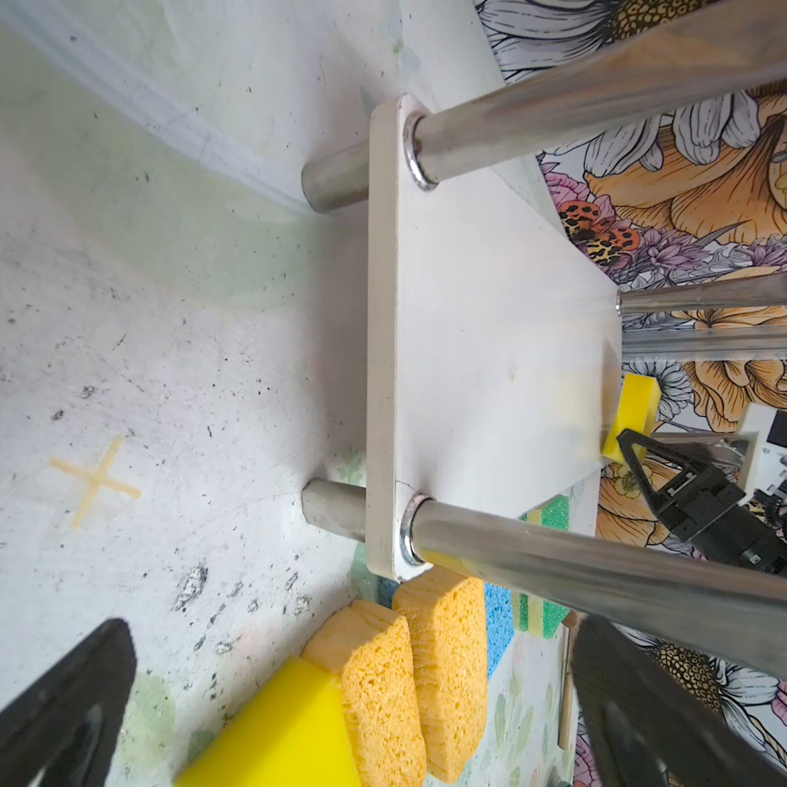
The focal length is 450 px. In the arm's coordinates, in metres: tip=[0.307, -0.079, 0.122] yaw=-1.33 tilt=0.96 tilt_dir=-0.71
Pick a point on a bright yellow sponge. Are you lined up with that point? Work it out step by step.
Bright yellow sponge: at (281, 757)
Spot straight below the gripper: (119, 542)
Error right in the picture ≈ 0.057 m
Error up in the picture ≈ -0.092 m
Picture right, in the arm's axes = (cos(yaw), sin(yaw)) = (cos(-1.33), sin(-1.33)) = (0.238, -0.971)
Picture up, in the arm's axes = (-sin(yaw), cos(yaw)) = (0.971, 0.238)
Move = error right * picture right + error up * picture up = 0.057 * (0.238, -0.971) + (-0.092) * (0.971, 0.238) = (-0.076, -0.077) m
New position = tip + move = (0.307, -0.079) + (-0.076, -0.077) = (0.231, -0.156) m
Length of the move = sqrt((-0.076)^2 + (-0.077)^2) = 0.108 m
Lined up (within 0.02 m)? 0.108 >= 0.02, so no
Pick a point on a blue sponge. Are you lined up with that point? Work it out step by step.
Blue sponge: at (500, 625)
Spot straight below the gripper: (119, 542)
Error right in the picture ≈ 0.320 m
Error up in the picture ≈ -0.137 m
Picture right, in the arm's axes = (cos(yaw), sin(yaw)) = (cos(-1.33), sin(-1.33)) = (0.238, -0.971)
Picture up, in the arm's axes = (-sin(yaw), cos(yaw)) = (0.971, 0.238)
Move = error right * picture right + error up * picture up = 0.320 * (0.238, -0.971) + (-0.137) * (0.971, 0.238) = (-0.057, -0.343) m
New position = tip + move = (0.307, -0.079) + (-0.057, -0.343) = (0.250, -0.422) m
Length of the move = sqrt((-0.057)^2 + (-0.343)^2) = 0.348 m
Lined up (within 0.02 m)? 0.348 >= 0.02, so no
